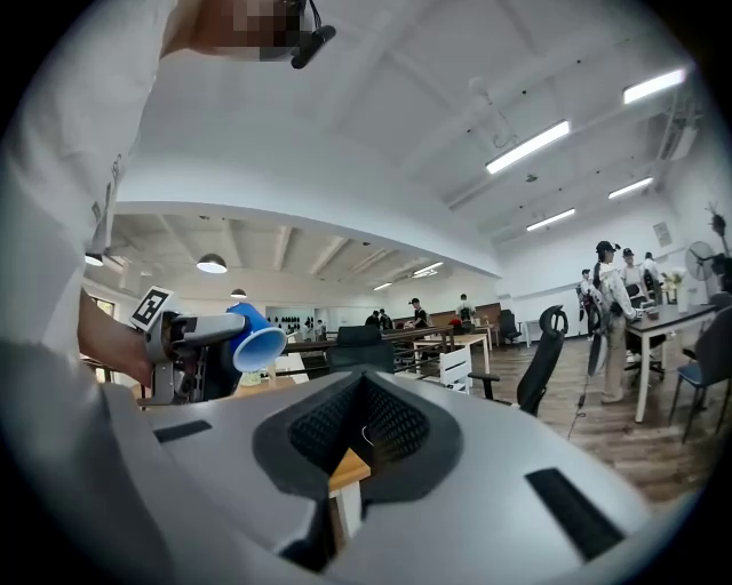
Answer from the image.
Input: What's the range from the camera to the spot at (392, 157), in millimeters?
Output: 2399 mm
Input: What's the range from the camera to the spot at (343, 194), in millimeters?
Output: 1919 mm
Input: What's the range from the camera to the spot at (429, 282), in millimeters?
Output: 6661 mm
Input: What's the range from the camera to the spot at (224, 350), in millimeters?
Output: 176 mm
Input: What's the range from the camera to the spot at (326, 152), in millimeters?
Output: 1931 mm
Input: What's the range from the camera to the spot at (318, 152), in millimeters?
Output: 1865 mm
